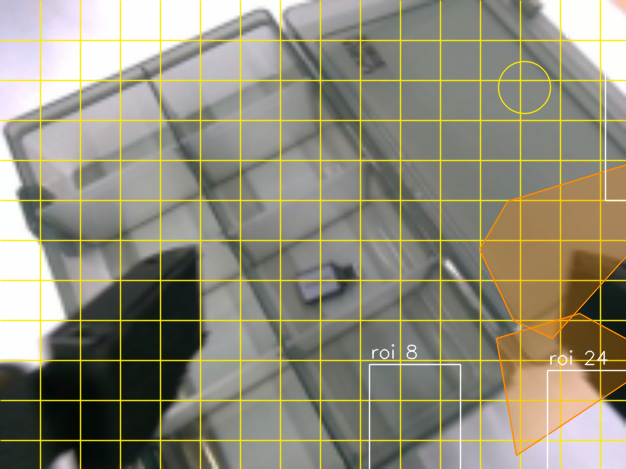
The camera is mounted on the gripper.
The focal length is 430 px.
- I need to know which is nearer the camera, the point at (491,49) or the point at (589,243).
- the point at (589,243)
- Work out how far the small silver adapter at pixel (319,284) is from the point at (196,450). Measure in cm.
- 9 cm
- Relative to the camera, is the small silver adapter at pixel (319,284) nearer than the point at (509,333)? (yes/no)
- no
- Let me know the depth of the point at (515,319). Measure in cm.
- 18 cm
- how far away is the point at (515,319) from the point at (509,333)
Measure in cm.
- 4 cm
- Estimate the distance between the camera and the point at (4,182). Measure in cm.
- 23 cm
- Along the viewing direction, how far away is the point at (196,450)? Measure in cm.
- 18 cm
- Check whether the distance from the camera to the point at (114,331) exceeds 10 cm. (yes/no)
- no
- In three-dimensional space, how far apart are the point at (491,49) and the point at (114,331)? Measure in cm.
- 24 cm
